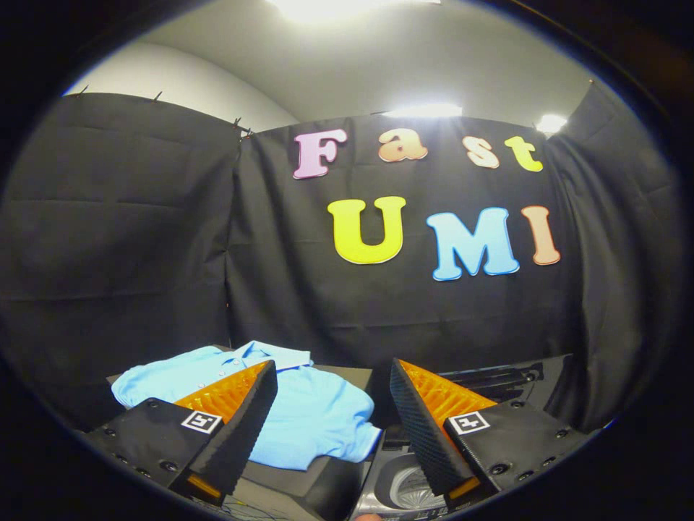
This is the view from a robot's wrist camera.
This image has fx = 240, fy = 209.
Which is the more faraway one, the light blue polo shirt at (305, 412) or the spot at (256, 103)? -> spot at (256, 103)
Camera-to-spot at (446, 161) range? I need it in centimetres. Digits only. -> 91.1
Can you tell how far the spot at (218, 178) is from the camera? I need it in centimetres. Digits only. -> 96.3
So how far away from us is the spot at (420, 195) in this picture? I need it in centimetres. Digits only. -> 92.9
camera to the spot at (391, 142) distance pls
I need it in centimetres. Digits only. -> 98.6
